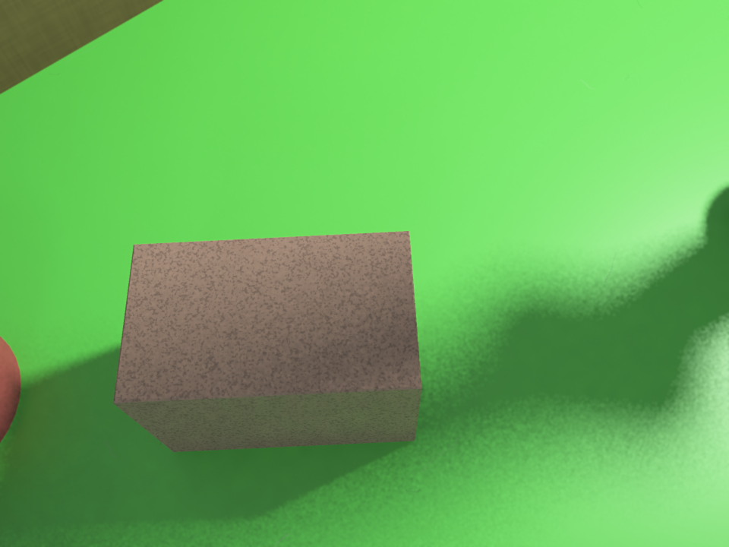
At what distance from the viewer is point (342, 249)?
0.957 feet

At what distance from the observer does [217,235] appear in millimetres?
395

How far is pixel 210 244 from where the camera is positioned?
0.967 ft

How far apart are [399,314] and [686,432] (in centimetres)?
16.5

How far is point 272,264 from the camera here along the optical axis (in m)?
0.290

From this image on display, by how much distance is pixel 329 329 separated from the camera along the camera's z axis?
275 millimetres

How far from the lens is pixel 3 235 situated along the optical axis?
0.400 meters

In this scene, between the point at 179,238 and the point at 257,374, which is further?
the point at 179,238

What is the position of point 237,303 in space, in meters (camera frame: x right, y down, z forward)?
(-0.052, 0.012, 0.282)

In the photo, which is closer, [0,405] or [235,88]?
[0,405]

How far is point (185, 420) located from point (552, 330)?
0.190m

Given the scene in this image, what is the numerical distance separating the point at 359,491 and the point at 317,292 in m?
0.107

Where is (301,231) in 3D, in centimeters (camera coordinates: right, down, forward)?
(-3.6, -2.4, 39.5)

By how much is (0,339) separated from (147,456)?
10.2 cm

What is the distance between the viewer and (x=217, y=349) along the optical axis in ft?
0.896

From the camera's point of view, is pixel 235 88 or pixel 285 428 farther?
pixel 235 88

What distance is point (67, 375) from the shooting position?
1.181 ft
